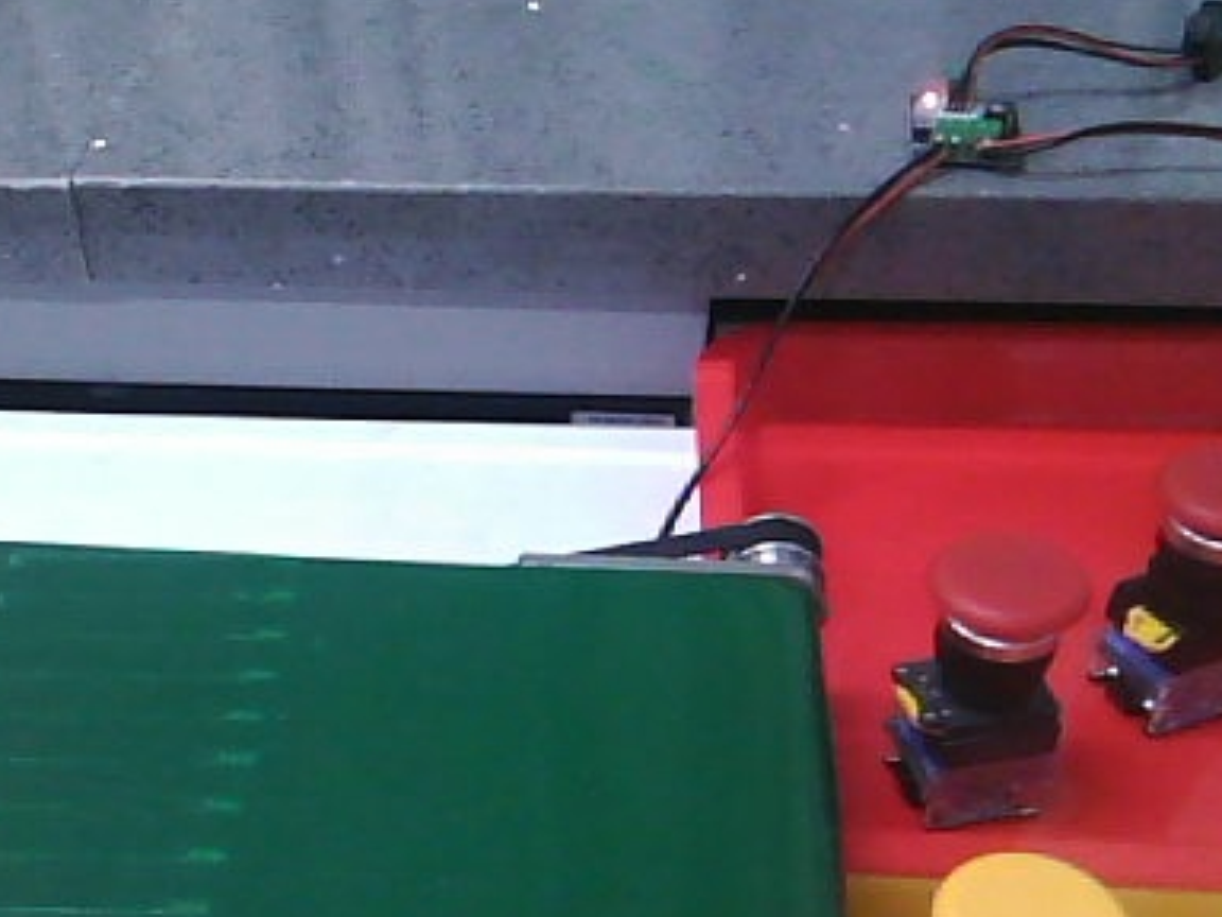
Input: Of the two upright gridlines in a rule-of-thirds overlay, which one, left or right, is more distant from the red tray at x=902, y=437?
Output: left
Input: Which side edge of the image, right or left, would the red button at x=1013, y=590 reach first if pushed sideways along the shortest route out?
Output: right
